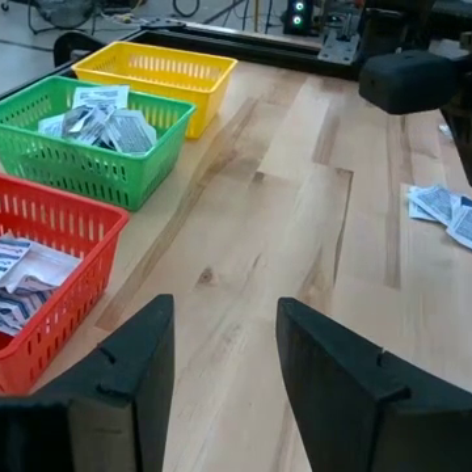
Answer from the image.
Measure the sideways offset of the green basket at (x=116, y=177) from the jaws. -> left by 0.07 metres
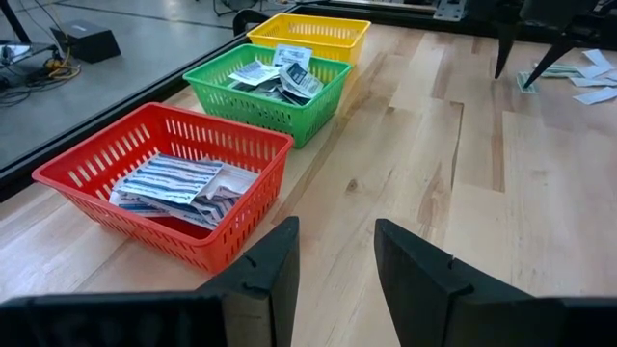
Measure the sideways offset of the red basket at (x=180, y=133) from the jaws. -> left by 0.13 metres
